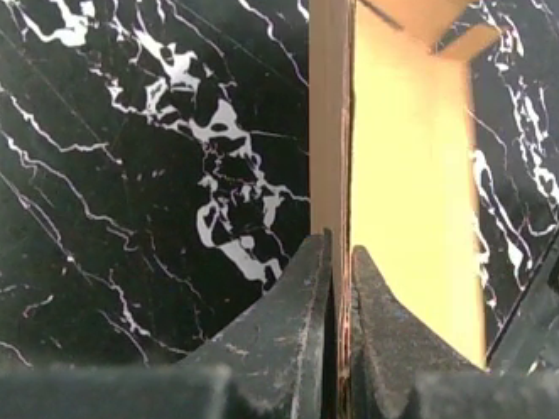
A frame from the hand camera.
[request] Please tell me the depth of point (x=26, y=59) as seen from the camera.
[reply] 28.4 cm
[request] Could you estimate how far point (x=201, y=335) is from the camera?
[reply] 32.1 cm
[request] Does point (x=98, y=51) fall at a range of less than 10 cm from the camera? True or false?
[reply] false
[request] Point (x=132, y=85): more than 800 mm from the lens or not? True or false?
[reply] false
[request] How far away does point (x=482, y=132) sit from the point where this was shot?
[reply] 46.8 cm
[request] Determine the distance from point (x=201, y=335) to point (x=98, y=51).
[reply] 13.9 cm
